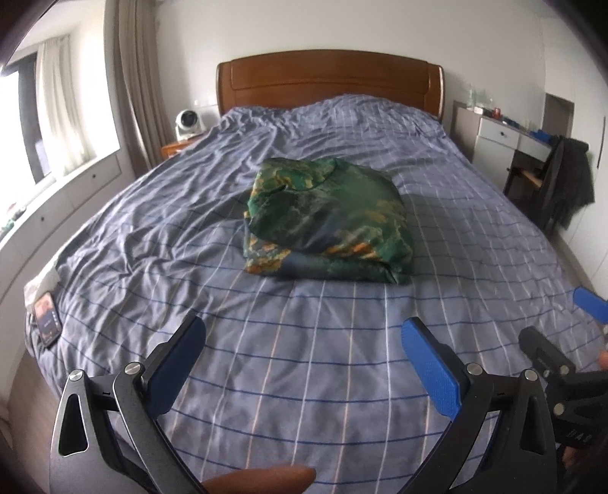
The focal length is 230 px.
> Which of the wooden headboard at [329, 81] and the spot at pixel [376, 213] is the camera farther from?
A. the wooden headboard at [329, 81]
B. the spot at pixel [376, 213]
A
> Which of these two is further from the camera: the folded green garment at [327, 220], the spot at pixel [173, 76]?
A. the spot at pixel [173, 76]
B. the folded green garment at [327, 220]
A
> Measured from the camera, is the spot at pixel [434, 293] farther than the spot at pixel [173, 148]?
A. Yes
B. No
B
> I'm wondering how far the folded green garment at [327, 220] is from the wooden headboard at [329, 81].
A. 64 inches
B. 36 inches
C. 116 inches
A
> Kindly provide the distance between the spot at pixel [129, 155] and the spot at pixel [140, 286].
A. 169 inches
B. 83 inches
B
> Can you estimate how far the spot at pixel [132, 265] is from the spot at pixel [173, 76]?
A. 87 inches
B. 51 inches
A
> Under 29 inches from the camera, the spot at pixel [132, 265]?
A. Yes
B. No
A
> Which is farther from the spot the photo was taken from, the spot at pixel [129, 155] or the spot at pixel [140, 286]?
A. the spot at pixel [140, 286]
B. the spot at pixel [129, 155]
B
